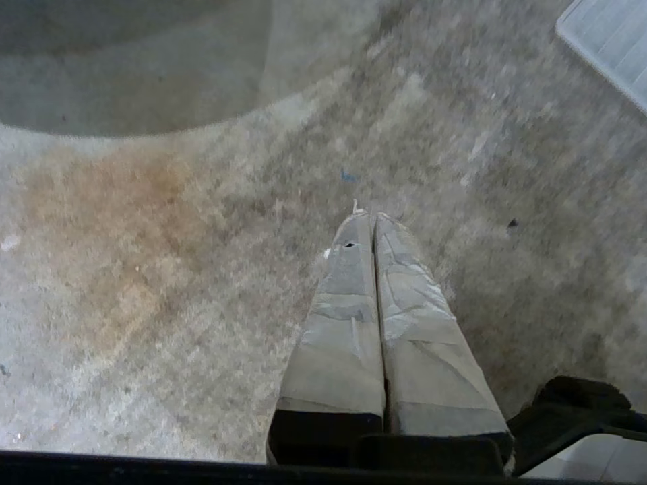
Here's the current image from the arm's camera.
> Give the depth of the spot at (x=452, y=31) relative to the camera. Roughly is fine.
61 cm
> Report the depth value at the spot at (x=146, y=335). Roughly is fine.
58 cm
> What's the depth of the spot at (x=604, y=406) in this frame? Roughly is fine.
47 cm
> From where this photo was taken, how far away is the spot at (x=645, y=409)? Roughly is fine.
59 cm
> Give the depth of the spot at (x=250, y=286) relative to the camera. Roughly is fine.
59 cm
